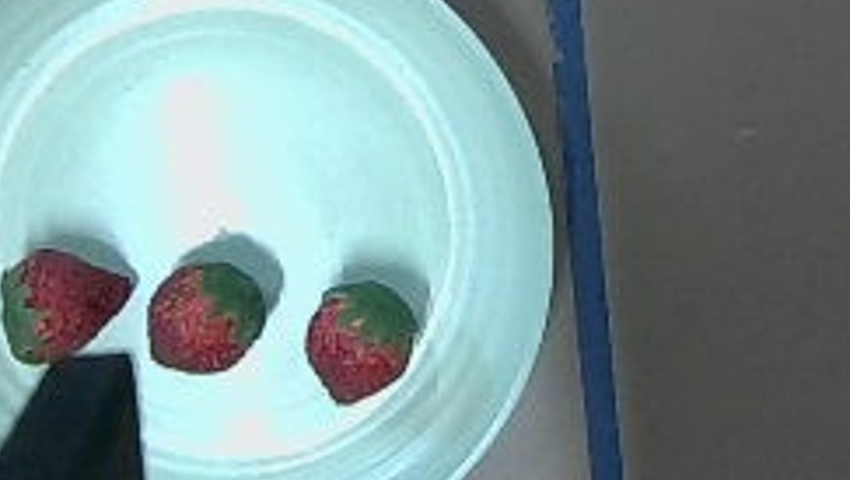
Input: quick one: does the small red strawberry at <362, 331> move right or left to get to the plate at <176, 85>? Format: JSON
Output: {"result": "left"}
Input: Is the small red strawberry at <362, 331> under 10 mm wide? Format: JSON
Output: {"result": false}
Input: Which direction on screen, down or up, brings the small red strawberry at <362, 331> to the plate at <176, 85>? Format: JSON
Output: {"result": "up"}
